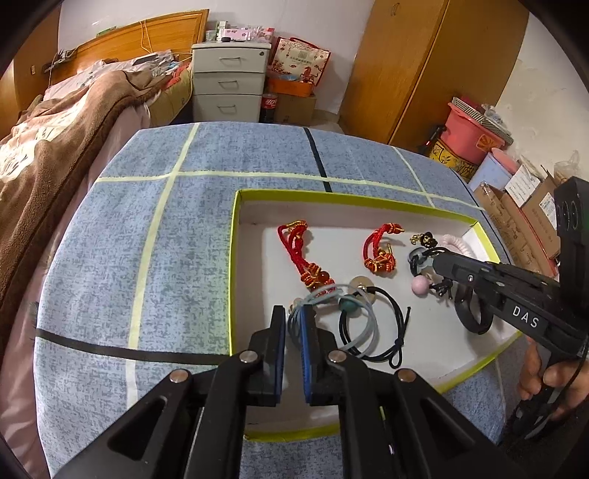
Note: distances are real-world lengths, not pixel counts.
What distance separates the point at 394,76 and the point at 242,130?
3.381 ft

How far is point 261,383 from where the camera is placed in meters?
0.06

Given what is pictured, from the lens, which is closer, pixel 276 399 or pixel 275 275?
pixel 276 399

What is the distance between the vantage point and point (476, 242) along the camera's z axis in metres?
0.21

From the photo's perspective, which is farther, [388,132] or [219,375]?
[388,132]

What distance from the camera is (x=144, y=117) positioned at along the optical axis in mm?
533

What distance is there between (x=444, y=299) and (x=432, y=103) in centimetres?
102.9

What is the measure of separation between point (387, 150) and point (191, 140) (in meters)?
0.28

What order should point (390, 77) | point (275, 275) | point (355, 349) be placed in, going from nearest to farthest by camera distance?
point (355, 349)
point (275, 275)
point (390, 77)

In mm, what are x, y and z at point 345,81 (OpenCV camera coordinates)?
(398, -1267, 1277)

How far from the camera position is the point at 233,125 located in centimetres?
26.6

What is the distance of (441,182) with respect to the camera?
30.1 centimetres

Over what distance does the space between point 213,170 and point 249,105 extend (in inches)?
43.64

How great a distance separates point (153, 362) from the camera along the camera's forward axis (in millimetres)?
103

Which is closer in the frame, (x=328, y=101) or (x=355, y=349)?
(x=355, y=349)

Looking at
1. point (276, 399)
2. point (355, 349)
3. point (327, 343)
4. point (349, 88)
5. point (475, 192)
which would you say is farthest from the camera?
point (349, 88)

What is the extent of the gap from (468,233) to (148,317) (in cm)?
33.7

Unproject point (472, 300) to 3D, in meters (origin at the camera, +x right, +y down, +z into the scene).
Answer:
(0.186, 0.048, 0.174)

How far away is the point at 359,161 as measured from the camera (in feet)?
0.87

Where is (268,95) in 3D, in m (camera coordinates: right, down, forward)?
(-0.134, -0.958, 1.122)

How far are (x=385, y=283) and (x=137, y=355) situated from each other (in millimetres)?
181

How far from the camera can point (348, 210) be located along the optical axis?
0.18 meters

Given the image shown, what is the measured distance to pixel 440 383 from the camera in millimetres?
116
